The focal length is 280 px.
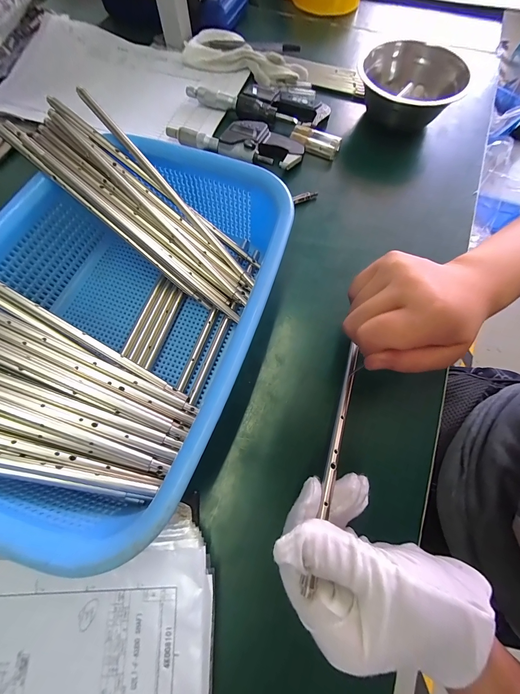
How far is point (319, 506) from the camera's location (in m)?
0.15

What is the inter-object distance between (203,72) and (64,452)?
490 millimetres

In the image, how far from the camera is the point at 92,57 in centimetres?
39.4

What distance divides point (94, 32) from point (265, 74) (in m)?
0.26

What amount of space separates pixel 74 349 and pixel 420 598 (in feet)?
0.81

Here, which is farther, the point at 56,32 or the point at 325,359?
the point at 56,32

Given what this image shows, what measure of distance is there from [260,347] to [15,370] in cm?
17.3

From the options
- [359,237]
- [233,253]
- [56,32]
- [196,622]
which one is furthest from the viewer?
[56,32]

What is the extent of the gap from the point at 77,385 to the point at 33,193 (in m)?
0.16

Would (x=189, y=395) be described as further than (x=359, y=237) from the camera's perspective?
No

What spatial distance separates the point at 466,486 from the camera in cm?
27.3

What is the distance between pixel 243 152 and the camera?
0.31 m

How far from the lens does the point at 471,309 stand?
16.5 centimetres

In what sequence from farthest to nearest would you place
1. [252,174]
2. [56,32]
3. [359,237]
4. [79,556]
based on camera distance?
[56,32]
[359,237]
[252,174]
[79,556]

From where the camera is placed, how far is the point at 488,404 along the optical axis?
0.31 meters

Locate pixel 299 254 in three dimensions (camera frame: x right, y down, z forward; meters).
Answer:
(0.040, -0.095, 0.285)

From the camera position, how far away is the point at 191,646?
16.6 centimetres

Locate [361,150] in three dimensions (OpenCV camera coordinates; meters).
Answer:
(0.127, -0.245, 0.349)

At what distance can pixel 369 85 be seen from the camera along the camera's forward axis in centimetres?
30.8

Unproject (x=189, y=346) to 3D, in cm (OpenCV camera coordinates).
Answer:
(-6.4, 0.0, 25.0)

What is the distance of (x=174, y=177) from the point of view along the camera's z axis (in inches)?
10.02

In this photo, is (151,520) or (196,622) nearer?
(151,520)

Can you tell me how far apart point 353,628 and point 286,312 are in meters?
0.21
